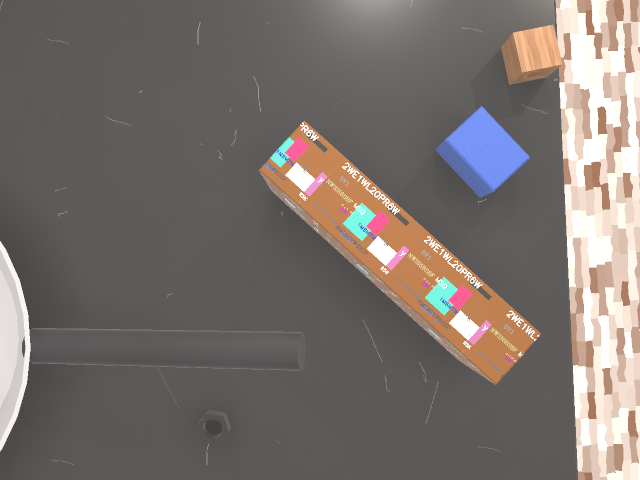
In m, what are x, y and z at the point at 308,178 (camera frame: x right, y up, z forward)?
(-0.006, 0.033, 0.329)

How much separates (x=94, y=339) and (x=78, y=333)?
13 millimetres

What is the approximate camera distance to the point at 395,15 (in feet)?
1.405

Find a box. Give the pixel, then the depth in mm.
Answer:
(397,254), 327 mm

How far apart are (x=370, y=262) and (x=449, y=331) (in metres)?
0.055

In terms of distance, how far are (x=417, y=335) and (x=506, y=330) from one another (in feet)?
0.328

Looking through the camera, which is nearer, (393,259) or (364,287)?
(393,259)

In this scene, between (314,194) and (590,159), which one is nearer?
(314,194)

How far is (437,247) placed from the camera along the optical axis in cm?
32.7

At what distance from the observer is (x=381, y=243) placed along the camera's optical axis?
327mm

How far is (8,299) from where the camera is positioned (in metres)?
0.415

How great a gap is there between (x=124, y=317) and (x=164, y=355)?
0.076 metres

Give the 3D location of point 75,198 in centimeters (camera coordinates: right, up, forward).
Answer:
(-16.8, 2.8, 42.2)

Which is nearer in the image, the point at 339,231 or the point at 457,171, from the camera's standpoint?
the point at 339,231

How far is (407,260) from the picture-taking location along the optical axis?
1.073 ft

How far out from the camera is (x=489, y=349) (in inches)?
12.80

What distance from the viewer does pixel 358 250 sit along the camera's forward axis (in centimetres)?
32.7

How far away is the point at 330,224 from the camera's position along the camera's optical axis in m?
0.328
